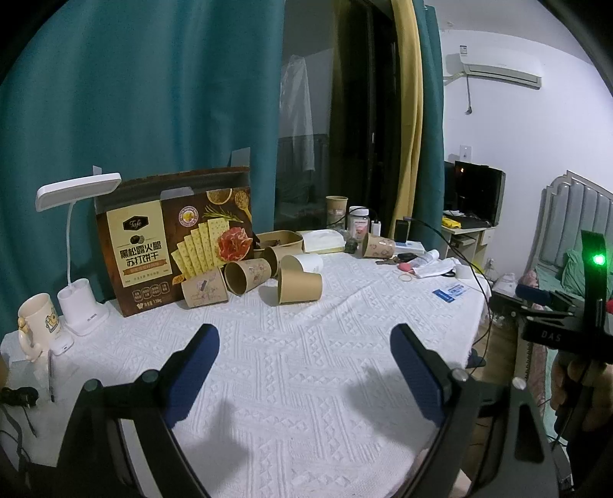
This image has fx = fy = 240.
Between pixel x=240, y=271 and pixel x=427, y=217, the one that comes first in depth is pixel x=240, y=271.
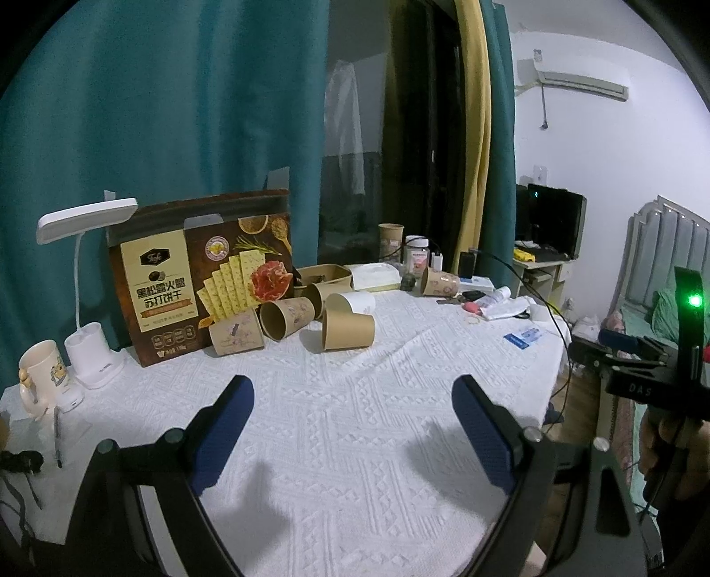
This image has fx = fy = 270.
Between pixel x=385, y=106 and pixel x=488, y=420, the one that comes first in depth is pixel x=488, y=420.
